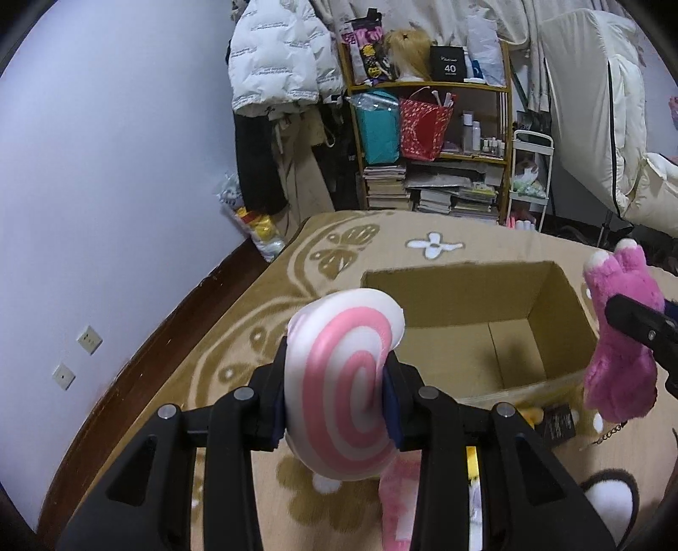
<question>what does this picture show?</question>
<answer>a robot gripper holding a pink and white swirled object near an open, empty-looking cardboard box in a cluttered room.</answer>
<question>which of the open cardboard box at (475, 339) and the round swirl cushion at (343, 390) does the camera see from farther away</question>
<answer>the open cardboard box</answer>
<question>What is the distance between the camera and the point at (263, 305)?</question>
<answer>about 44 cm</answer>
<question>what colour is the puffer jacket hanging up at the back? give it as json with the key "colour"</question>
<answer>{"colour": "white"}</answer>
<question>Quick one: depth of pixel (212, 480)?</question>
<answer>about 4 cm</answer>
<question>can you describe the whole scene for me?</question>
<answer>a black gripper is holding a pink and white swirl object above a bed or similar surface covered in a tan patterned fabric, with an open cardboard box just behind it. on the right, another dark gripper has a fuzzy pink plush. in the background there's a cluttered shelf with bags, bottles and stacks of books or papers, plus a white puffer jacket hanging by the wall.</answer>
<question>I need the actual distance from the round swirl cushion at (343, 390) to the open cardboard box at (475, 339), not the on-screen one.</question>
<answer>about 29 cm</answer>
